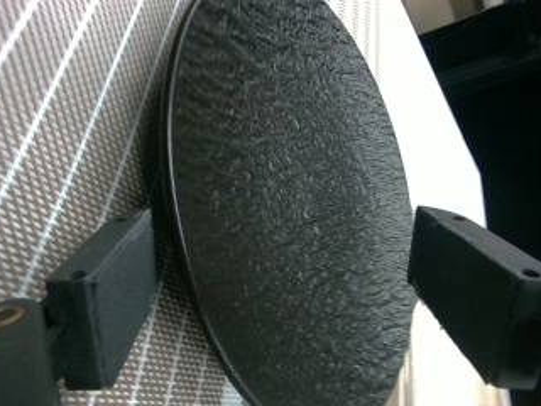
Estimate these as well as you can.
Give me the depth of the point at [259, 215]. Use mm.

Depth: 144 millimeters.

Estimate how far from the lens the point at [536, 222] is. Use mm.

It's 1254 millimeters away.

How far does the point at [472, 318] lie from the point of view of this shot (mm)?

80 millimeters from the camera.

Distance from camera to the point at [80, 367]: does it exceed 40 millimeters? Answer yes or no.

yes

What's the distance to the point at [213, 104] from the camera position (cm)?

It's roughly 12.5 centimeters from the lens.

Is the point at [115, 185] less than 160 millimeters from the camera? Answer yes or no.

yes

